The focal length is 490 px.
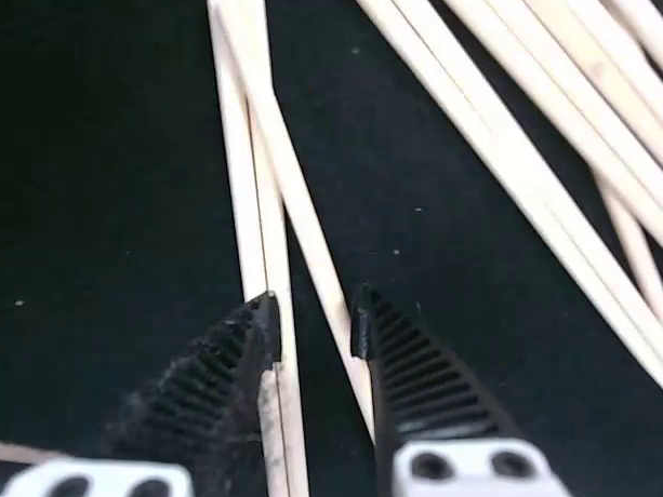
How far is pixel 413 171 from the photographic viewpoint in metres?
0.13

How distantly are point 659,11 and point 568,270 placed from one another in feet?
0.23

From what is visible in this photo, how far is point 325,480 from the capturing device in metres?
0.15

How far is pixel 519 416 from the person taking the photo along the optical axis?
157 millimetres

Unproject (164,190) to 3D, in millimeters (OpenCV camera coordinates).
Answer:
(-40, -14, 117)

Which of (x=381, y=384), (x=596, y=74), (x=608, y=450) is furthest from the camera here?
(x=608, y=450)

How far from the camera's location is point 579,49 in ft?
0.39

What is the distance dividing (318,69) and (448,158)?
0.131ft

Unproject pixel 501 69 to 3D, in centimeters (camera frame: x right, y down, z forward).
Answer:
(4.2, -4.4, 12.3)

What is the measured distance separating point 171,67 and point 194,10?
13 mm

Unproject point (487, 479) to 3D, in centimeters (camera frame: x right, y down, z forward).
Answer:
(2.3, 3.4, 7.4)

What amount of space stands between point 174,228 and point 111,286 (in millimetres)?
22

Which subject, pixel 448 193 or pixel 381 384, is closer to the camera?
pixel 381 384

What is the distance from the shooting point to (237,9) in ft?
0.35

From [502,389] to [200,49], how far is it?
127mm

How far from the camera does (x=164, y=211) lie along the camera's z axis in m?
0.12

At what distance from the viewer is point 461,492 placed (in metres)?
0.07

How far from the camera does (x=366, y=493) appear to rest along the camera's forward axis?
0.15 metres

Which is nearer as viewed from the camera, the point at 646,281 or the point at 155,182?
the point at 155,182

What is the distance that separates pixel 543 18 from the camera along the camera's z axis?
11.5 cm

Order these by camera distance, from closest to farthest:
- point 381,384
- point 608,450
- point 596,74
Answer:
point 381,384, point 596,74, point 608,450

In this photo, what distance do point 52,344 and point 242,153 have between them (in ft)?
0.22
